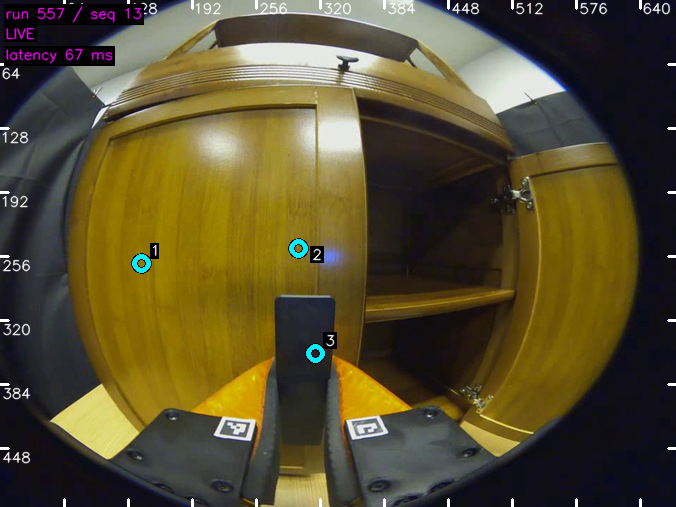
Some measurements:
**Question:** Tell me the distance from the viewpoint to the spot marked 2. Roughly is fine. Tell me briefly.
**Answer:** It's 0.17 m away.

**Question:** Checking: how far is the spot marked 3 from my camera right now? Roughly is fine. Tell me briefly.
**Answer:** It's about 0.12 m away.

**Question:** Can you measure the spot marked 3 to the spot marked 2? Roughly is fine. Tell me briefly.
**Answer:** I get 0.09 m.

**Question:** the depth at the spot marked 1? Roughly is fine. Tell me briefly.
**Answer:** Maybe 0.14 m.

